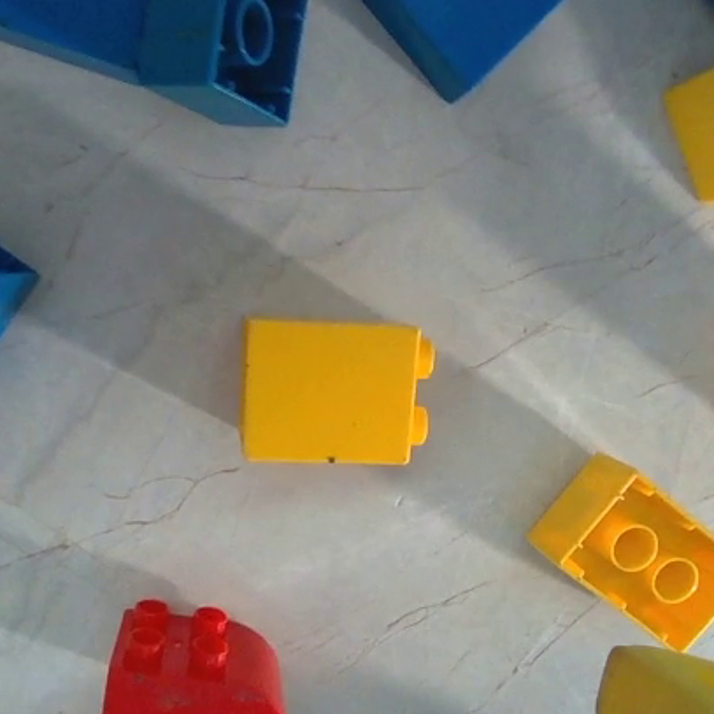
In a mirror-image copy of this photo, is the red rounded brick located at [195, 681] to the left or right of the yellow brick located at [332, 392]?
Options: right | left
right
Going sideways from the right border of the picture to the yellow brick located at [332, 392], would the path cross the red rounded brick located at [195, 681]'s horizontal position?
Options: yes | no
no
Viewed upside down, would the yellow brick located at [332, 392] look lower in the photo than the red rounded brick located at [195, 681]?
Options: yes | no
yes
